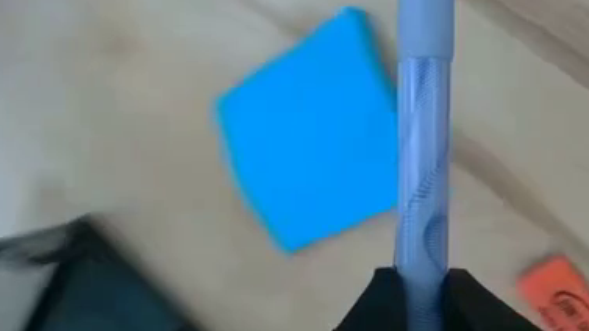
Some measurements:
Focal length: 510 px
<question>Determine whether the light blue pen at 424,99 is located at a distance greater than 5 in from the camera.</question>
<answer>No</answer>
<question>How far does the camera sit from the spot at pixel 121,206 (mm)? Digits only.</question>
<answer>269</answer>
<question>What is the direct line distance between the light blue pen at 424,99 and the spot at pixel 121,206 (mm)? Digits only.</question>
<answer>211</answer>
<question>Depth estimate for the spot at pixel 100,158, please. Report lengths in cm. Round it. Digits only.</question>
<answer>27</answer>
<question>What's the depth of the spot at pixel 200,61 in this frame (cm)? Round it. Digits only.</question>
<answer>23</answer>
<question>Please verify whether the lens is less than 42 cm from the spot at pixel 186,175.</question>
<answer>Yes</answer>
